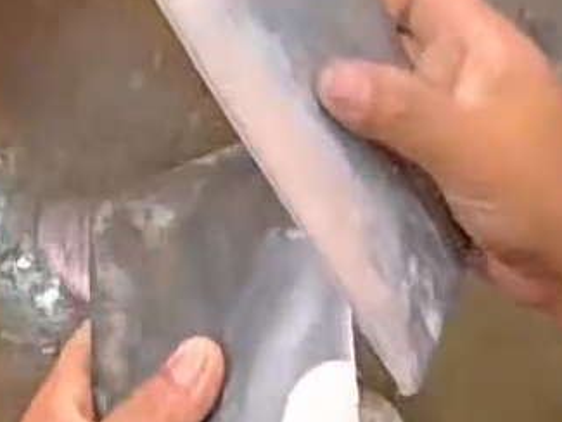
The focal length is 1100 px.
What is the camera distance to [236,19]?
34.1 centimetres

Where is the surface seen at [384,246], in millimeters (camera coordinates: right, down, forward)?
(34, 12, 364)

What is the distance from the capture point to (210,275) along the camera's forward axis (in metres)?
0.368

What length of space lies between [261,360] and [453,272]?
7.8 centimetres

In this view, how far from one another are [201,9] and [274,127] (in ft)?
0.135

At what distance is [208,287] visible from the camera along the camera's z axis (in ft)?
1.202

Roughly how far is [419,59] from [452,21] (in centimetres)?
1.9

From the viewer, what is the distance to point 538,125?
1.213 feet

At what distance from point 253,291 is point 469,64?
0.109 meters

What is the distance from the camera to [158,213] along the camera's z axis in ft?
1.270

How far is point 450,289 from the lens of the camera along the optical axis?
1.256 ft

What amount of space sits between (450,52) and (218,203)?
0.097 meters

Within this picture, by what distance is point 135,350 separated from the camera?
1.229ft

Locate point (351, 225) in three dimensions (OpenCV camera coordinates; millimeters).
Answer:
(23, 5, 354)

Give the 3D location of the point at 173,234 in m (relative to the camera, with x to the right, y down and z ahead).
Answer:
(-0.037, 0.008, 0.382)

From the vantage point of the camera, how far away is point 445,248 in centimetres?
38.1

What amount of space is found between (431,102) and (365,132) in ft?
0.081

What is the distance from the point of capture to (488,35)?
1.255ft
